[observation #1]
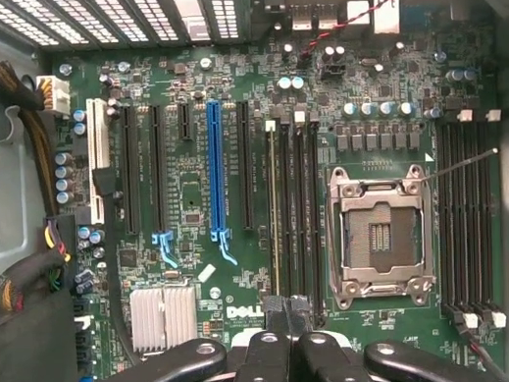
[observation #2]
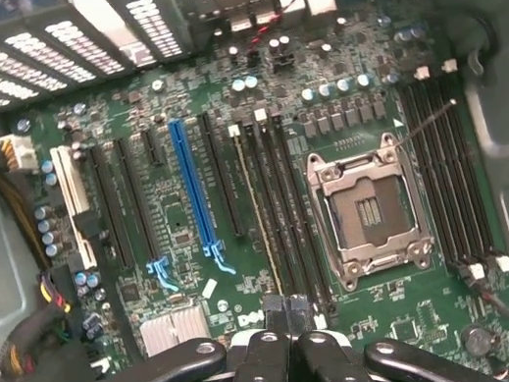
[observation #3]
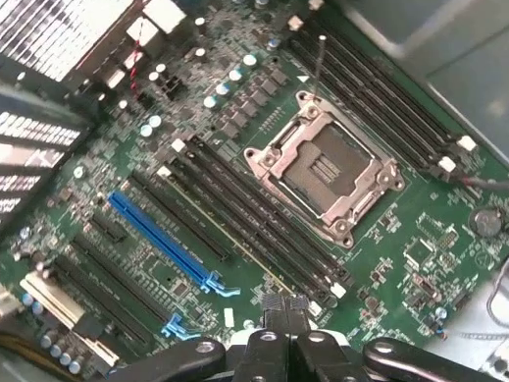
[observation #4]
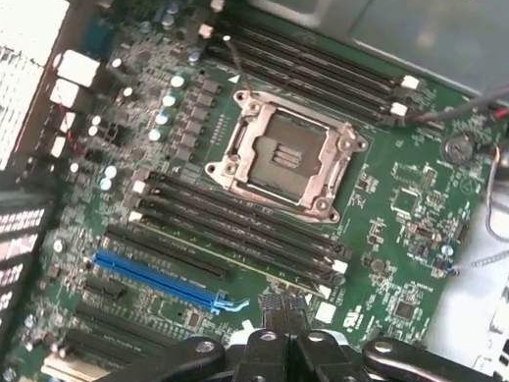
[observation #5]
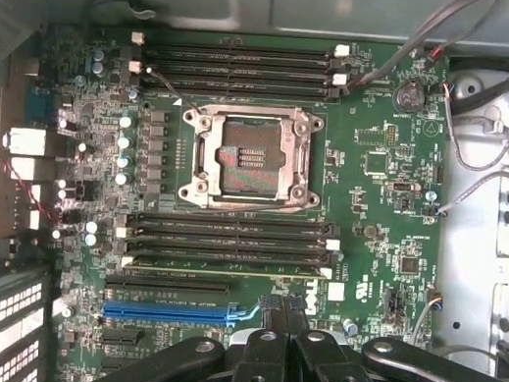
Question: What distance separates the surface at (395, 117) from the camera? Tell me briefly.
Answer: The depth of the surface at (395, 117) is 281 millimeters.

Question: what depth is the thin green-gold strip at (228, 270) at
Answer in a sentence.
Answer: In camera coordinates, the thin green-gold strip at (228, 270) has a depth of 286 millimeters.

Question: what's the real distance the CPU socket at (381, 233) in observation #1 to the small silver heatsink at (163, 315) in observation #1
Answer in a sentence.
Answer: The real-world distance between the CPU socket at (381, 233) in observation #1 and the small silver heatsink at (163, 315) in observation #1 is approximately 165 millimeters.

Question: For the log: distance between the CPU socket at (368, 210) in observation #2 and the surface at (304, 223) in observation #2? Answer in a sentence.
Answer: The distance from the CPU socket at (368, 210) in observation #2 to the surface at (304, 223) in observation #2 is 48 millimeters.

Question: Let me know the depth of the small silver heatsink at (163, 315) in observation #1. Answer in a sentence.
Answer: Measured from the camera, the small silver heatsink at (163, 315) in observation #1 is 275 millimeters away.

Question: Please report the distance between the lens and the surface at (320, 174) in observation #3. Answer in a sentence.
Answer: The surface at (320, 174) in observation #3 appears at a camera distance of 277 millimeters.

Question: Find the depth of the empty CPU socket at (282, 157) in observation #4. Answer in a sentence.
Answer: The depth of the empty CPU socket at (282, 157) in observation #4 is 277 millimeters.

